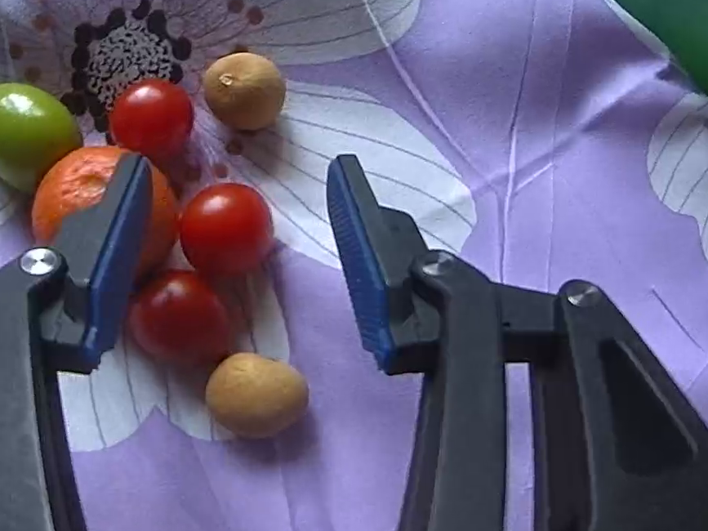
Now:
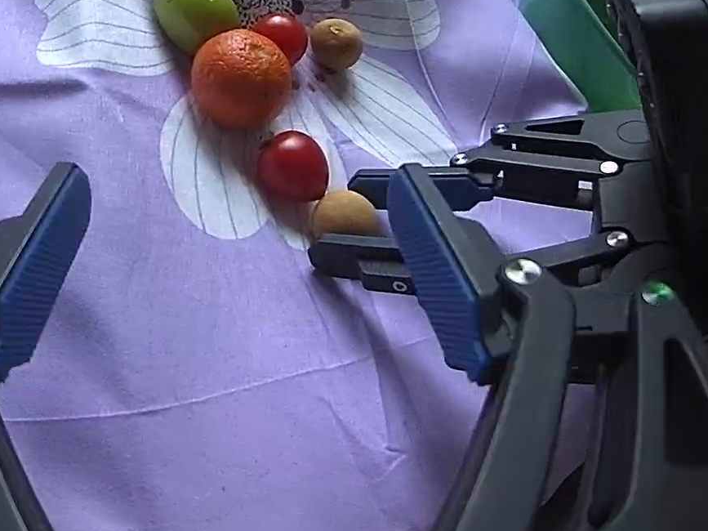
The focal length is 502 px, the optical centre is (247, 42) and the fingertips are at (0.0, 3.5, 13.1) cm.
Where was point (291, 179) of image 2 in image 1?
[172, 345]
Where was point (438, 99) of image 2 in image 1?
[434, 115]
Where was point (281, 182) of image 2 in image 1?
[159, 351]
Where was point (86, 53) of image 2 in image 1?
out of view
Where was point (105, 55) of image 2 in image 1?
out of view
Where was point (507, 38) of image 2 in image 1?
out of view
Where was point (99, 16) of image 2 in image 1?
out of view
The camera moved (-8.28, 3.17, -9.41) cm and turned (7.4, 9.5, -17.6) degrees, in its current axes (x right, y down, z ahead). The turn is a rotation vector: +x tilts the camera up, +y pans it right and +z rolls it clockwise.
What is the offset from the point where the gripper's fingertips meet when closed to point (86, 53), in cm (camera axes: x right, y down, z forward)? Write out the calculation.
In image 1: out of view, so can't triangulate
Depth ≈ 18.0 cm
Right of the camera ≈ -6.0 cm
Down from the camera ≈ 0.4 cm
Offset = (right, down, depth) - fingertips = (-6.0, 0.4, 18.0) - (0.0, 3.5, 13.1) = (-6.0, -3.1, 4.9) cm
Between the fingers? no
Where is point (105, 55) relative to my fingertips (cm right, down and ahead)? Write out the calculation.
In image 1: out of view, so can't triangulate
Depth ≈ 18.4 cm
Right of the camera ≈ -5.4 cm
Down from the camera ≈ 0.5 cm
Offset = (right, down, depth) - fingertips = (-5.4, 0.5, 18.4) - (0.0, 3.5, 13.1) = (-5.4, -3.0, 5.3) cm
Between the fingers? no
